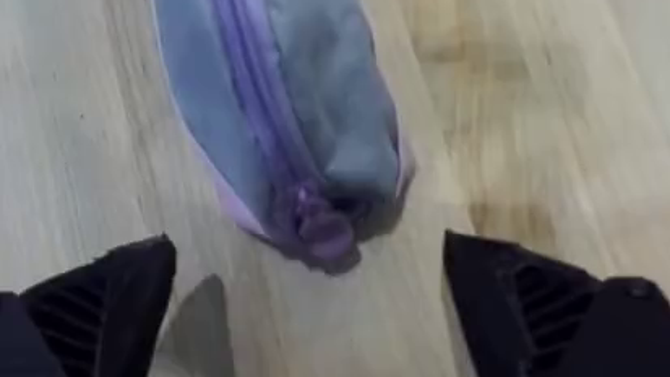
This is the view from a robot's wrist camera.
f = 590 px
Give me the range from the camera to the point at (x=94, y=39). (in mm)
282 mm.
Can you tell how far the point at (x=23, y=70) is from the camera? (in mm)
278 mm.
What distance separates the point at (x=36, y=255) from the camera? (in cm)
25.7 cm.
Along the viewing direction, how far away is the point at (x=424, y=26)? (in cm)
28.1 cm.
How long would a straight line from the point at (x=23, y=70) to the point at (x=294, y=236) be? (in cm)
16.5 cm.
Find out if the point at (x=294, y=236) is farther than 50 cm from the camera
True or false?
False.
